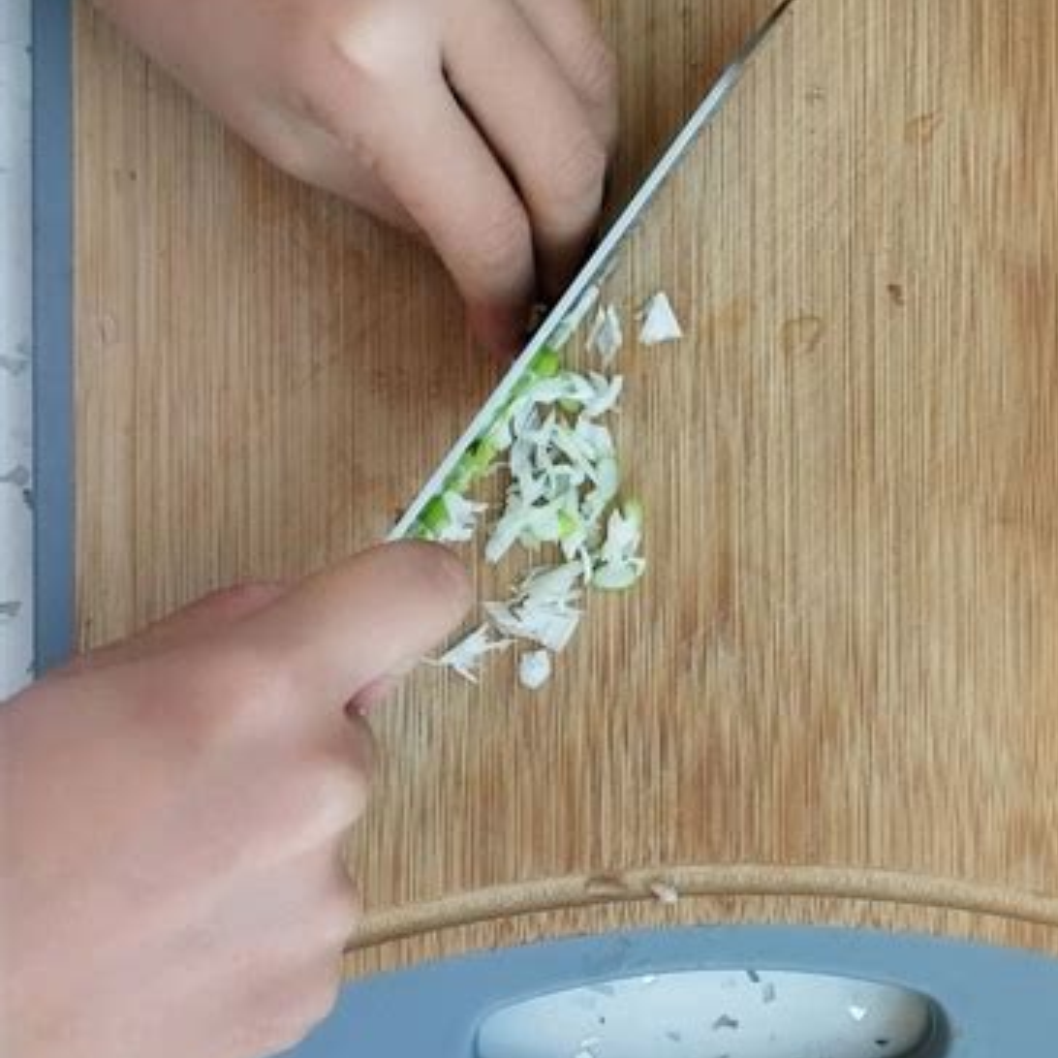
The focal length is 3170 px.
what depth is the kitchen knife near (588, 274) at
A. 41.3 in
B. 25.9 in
B. 25.9 in

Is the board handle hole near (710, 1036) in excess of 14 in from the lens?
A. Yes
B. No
A. Yes

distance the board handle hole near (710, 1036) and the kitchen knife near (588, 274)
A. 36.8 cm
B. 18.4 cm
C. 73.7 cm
B. 18.4 cm

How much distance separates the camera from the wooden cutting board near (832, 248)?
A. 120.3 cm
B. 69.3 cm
B. 69.3 cm

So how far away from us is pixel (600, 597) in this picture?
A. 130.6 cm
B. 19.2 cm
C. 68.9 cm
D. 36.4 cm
C. 68.9 cm

